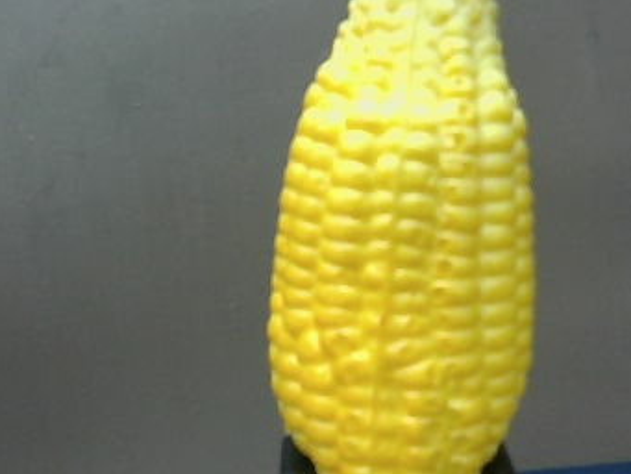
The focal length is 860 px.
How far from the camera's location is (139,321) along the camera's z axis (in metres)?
0.304

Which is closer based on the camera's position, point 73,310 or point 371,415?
point 371,415

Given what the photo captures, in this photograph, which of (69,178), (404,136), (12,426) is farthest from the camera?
(12,426)

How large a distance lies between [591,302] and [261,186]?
0.394 feet

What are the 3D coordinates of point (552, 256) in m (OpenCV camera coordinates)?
(0.081, 0.007, 0.293)

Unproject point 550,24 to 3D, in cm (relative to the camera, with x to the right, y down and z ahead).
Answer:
(7.7, -6.9, 27.4)

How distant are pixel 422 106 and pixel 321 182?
2.0 cm

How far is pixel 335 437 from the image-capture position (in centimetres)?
13.6

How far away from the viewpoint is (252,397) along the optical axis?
0.309 meters

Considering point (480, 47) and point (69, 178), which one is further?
point (69, 178)

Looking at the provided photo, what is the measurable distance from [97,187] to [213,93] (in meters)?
0.052

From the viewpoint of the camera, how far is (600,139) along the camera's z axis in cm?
28.3

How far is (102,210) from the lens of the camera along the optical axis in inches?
11.62

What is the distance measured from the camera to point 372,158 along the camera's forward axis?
0.423 feet

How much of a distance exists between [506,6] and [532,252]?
15.8cm

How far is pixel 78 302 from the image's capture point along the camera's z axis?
0.995 feet

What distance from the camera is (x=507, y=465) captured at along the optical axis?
145 millimetres

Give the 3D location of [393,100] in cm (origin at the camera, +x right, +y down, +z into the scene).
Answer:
(1.2, -2.1, 13.0)

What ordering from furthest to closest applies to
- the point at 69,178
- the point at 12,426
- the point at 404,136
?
the point at 12,426 → the point at 69,178 → the point at 404,136

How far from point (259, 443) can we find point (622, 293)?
0.138 meters

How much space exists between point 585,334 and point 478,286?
18.2 cm

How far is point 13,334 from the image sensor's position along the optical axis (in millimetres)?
307

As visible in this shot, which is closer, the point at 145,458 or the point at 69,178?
the point at 69,178
